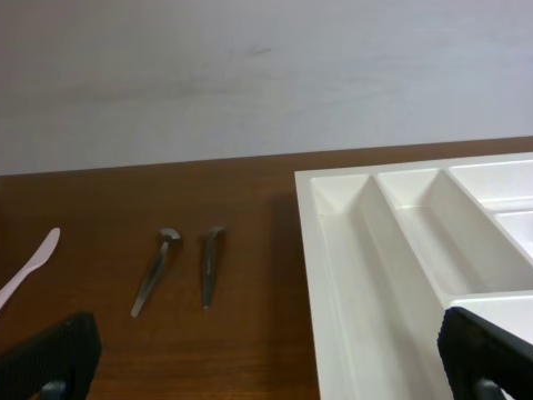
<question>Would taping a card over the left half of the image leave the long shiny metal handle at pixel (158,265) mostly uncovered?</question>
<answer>no</answer>
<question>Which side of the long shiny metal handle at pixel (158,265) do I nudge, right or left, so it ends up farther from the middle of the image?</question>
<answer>right</answer>
